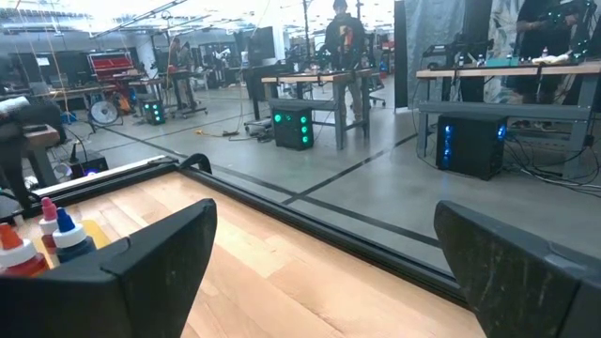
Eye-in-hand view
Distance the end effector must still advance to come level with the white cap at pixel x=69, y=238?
0.176 metres
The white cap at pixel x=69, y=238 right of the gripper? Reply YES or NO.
NO
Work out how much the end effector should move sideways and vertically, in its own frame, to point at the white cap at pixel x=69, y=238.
0.255 metres to the left, 0.126 metres down
